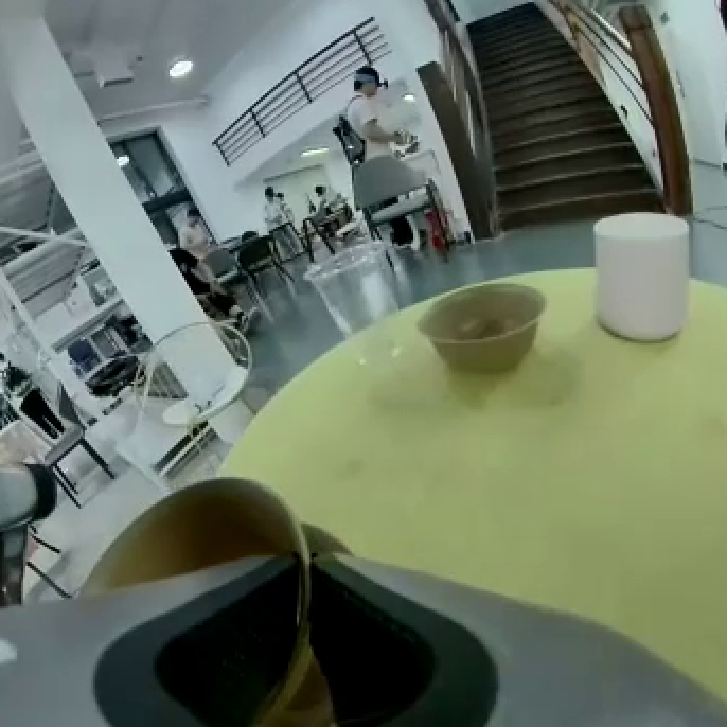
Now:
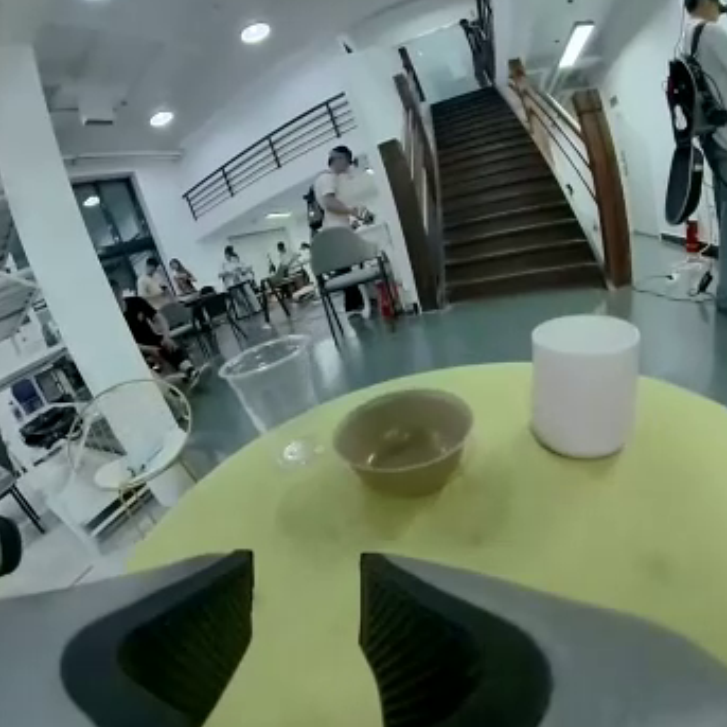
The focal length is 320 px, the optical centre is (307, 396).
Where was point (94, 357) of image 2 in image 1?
[149, 306]
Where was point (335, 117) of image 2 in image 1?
[365, 44]
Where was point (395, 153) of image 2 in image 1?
[435, 76]
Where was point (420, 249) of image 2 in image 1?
[469, 175]
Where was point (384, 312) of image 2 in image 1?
[435, 243]
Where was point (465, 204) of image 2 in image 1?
[512, 127]
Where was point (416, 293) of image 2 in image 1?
[467, 221]
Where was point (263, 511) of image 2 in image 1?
[351, 403]
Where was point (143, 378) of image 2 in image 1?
[199, 321]
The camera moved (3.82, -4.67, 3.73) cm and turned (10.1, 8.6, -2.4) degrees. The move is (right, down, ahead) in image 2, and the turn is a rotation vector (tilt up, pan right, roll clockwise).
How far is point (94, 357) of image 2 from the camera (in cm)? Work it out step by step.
Same point in image 1: (149, 306)
Lens distortion: too large to triangulate
Depth ~ 136.8 cm
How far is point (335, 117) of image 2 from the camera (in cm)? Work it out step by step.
Same point in image 1: (365, 44)
Lens distortion: too large to triangulate
Depth ~ 489.4 cm
